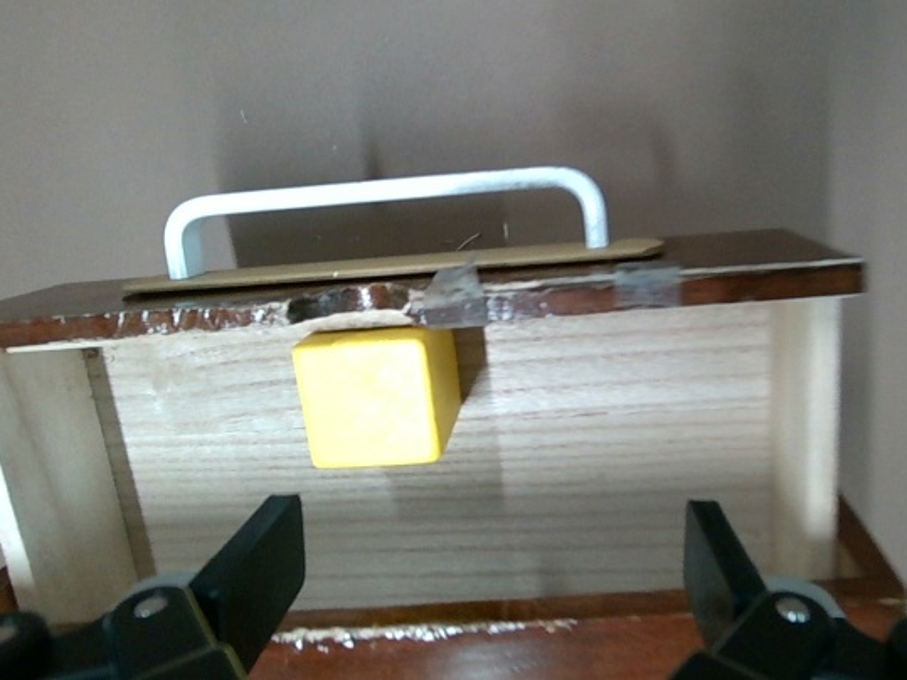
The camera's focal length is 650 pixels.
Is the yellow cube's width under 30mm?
No.
